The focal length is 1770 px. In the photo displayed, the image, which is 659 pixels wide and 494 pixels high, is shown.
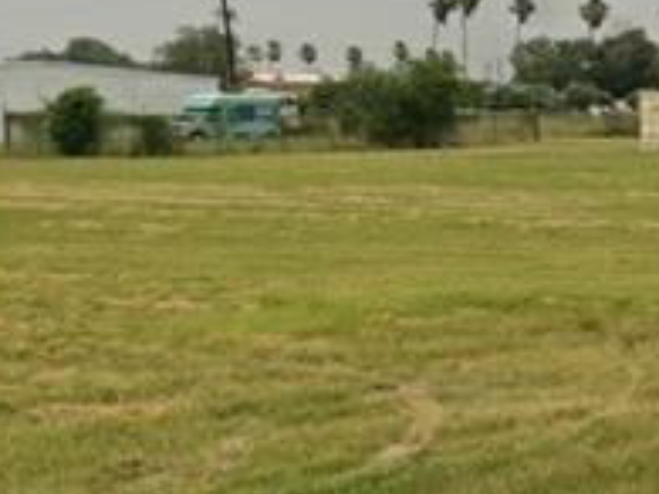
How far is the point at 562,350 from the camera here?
1028 cm

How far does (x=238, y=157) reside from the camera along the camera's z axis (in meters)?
57.4

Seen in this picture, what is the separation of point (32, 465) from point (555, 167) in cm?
3457

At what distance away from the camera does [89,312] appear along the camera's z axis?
13.4m

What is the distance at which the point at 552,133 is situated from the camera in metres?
72.6

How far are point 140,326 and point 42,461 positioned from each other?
479cm

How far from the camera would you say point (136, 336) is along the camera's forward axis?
466 inches

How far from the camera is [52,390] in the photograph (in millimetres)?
9641

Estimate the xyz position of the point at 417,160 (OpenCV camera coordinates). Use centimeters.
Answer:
(245, -235, 4995)

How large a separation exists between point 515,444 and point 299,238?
43.8 feet

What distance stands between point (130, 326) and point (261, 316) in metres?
0.83

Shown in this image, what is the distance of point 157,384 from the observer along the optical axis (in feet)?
31.7

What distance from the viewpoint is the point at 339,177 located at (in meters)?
38.7

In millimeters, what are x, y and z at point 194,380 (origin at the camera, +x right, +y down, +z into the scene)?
(-632, 685, 9707)

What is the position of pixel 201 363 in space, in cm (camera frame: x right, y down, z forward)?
(-64, 64, 1035)

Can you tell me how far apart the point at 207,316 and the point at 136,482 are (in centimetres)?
572

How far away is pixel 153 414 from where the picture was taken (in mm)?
8668

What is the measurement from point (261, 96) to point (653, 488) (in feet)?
238
